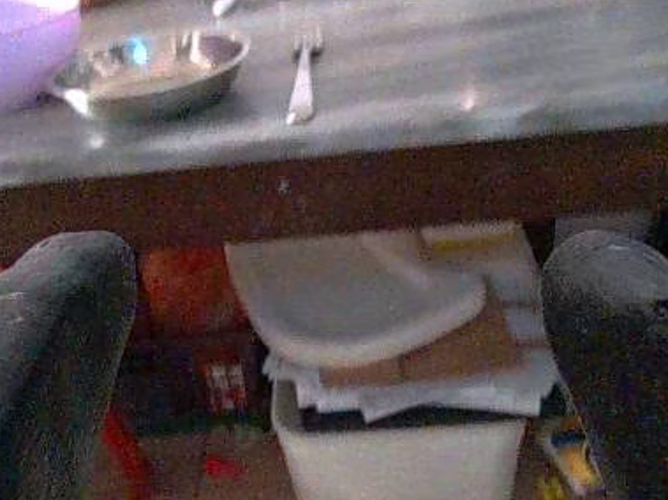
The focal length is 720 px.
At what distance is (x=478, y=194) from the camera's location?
0.451m

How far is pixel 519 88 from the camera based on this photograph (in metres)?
0.439

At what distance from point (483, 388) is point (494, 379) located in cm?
1.6

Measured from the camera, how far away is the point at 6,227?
451mm

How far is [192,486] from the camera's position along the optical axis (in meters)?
1.071

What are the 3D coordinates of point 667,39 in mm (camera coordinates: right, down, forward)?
(222, -141, 488)

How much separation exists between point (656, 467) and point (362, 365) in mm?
819

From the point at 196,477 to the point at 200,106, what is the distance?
2.554ft

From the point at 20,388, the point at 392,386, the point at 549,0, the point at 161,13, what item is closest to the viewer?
the point at 20,388

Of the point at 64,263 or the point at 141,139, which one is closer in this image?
the point at 64,263

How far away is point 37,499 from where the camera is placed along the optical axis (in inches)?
2.62

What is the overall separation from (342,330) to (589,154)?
0.513 metres

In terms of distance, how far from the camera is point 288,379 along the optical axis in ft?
2.971

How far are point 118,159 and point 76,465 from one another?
1.219ft

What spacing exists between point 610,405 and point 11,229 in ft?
1.443

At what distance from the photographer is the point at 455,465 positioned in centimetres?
91.2

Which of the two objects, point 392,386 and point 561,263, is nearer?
point 561,263

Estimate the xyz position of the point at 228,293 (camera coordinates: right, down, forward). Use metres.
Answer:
(-0.152, 0.061, 1.029)

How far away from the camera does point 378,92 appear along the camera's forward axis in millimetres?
458

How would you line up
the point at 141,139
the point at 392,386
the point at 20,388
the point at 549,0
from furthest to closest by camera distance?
the point at 392,386 → the point at 549,0 → the point at 141,139 → the point at 20,388

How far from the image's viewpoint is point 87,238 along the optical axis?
0.092 m

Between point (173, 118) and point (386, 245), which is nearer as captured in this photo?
point (173, 118)

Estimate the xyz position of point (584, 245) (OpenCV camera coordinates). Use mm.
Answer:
(34, -1, 100)
